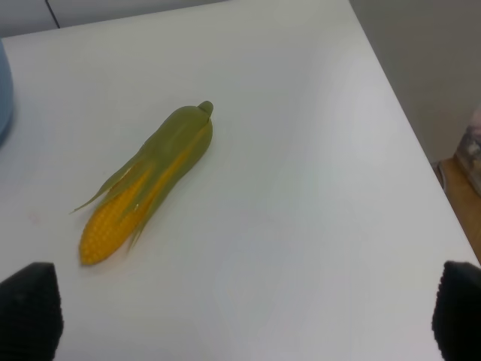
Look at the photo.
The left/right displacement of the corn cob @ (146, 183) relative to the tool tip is 7.8 cm to the left.
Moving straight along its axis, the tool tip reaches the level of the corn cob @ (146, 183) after 27.7 cm.
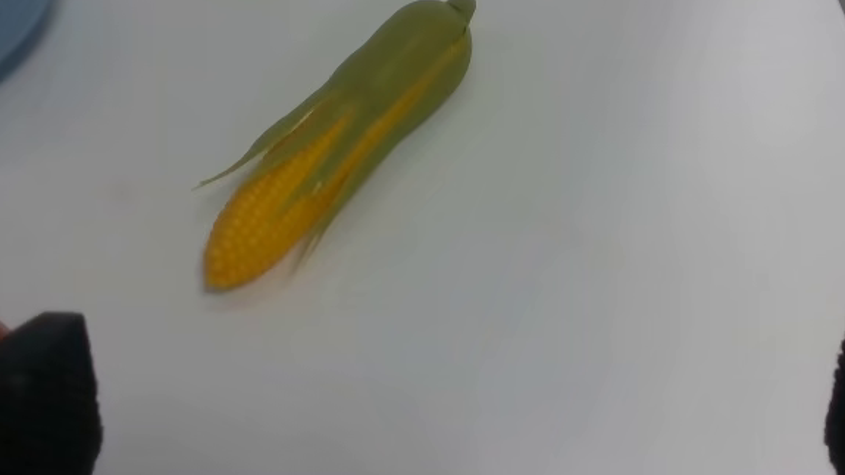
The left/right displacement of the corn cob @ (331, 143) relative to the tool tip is 5.0 cm to the left.
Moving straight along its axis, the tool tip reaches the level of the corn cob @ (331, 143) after 28.2 cm.
